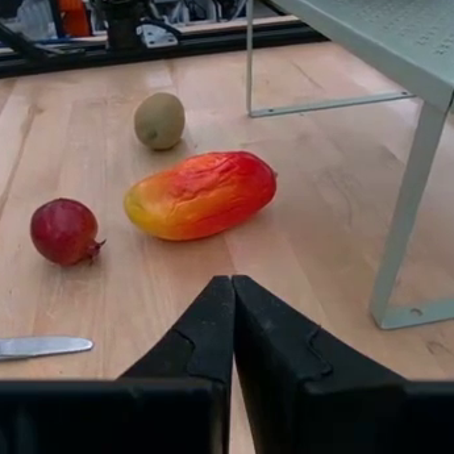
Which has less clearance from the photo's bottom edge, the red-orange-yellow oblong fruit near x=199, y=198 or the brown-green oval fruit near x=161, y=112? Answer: The red-orange-yellow oblong fruit.
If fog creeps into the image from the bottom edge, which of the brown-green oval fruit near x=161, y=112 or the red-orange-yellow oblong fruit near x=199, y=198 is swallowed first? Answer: The red-orange-yellow oblong fruit.
